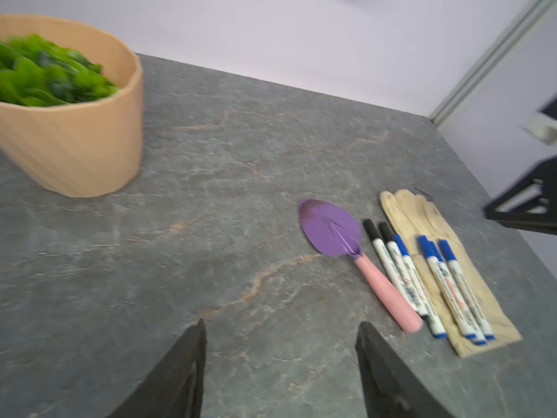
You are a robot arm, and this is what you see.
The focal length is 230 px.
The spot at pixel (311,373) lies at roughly 0.239 m from the camera.
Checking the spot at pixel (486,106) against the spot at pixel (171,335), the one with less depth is the spot at pixel (171,335).
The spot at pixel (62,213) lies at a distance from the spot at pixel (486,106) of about 0.915 m.
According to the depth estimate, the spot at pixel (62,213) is 0.248 m from the camera.
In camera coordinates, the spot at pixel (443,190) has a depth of 0.511 m.
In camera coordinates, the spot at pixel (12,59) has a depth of 0.177 m.
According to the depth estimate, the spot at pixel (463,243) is 0.432 m from the camera.
